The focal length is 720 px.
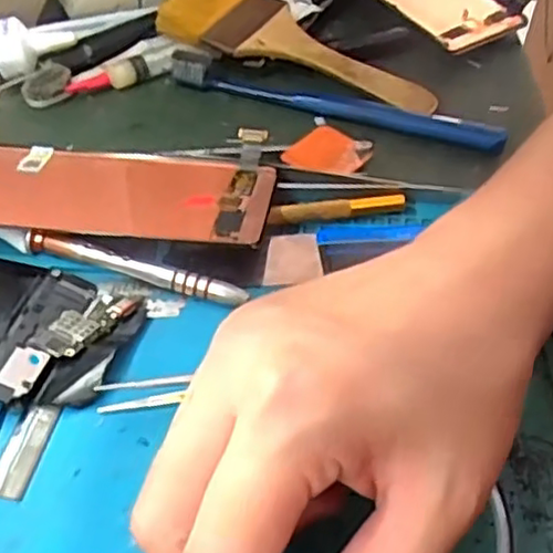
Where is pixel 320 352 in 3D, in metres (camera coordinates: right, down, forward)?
(0.010, 0.018, 0.169)

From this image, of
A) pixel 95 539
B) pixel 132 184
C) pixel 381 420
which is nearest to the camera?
pixel 381 420

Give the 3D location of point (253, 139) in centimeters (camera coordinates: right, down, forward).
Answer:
(-1.0, -6.3, 34.2)

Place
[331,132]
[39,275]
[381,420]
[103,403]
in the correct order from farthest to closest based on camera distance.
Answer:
1. [331,132]
2. [39,275]
3. [103,403]
4. [381,420]

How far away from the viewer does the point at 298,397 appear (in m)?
0.16

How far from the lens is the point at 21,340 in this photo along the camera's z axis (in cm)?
27.2

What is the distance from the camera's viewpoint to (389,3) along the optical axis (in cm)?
46.1

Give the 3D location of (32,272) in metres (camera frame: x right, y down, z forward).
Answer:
(-0.098, -0.001, 0.297)

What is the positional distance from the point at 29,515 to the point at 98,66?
0.27m

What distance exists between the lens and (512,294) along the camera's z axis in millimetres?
195

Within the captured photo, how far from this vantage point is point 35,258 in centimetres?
30.7

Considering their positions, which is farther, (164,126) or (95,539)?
(164,126)

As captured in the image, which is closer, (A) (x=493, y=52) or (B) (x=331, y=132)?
(B) (x=331, y=132)

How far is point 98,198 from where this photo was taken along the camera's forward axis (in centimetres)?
32.3

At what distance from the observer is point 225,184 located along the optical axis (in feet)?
1.09

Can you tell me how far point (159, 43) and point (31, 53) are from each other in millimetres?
71

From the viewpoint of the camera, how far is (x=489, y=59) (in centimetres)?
44.1

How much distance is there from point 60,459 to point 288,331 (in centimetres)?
11.4

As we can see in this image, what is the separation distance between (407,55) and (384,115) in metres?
0.07

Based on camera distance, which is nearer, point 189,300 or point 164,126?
point 189,300

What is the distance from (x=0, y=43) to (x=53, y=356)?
206 millimetres

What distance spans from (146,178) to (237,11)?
14.7 centimetres

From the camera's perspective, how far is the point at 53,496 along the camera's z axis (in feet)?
0.77
